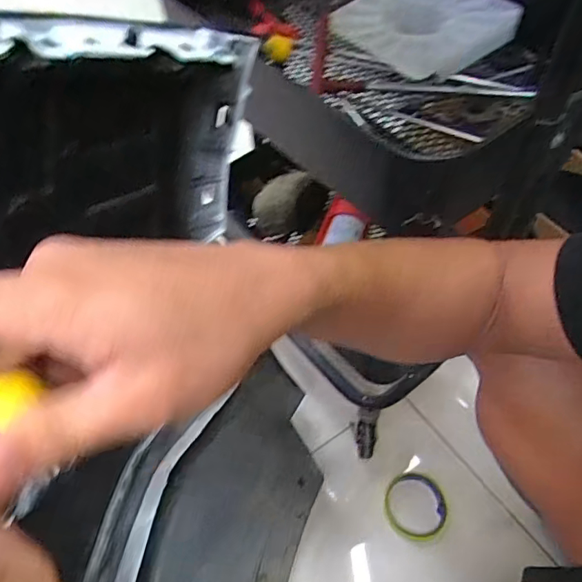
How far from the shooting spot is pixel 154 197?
0.44 metres

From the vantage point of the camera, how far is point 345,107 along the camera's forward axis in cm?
51.8

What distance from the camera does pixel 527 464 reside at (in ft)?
1.39

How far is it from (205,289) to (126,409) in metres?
0.05

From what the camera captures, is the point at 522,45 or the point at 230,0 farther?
the point at 230,0

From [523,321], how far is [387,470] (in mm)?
440

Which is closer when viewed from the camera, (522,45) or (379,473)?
(522,45)

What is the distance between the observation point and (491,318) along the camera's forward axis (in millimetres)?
355

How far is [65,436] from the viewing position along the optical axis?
0.546ft

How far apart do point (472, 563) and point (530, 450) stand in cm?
33.5

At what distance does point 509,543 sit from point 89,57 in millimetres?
730

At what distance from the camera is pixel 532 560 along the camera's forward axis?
65.4 cm

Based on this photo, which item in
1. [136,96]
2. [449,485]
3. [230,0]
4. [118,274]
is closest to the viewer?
[118,274]

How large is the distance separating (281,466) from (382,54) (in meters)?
0.51

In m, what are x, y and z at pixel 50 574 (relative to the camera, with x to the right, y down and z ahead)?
(-0.098, 0.116, 0.194)

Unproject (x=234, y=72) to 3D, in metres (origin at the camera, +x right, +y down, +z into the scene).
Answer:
(-0.045, -0.171, 0.404)

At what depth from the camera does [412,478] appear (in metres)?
0.71

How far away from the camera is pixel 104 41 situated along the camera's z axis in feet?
1.05

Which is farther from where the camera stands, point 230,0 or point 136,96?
point 230,0

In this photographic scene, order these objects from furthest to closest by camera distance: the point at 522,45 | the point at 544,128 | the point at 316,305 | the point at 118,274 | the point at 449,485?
the point at 449,485 → the point at 522,45 → the point at 544,128 → the point at 316,305 → the point at 118,274

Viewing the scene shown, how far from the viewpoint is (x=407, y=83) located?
1.751ft

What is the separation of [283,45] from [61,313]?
48.3cm

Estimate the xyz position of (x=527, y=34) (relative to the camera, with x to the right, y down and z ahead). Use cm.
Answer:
(24.1, -26.1, 54.6)
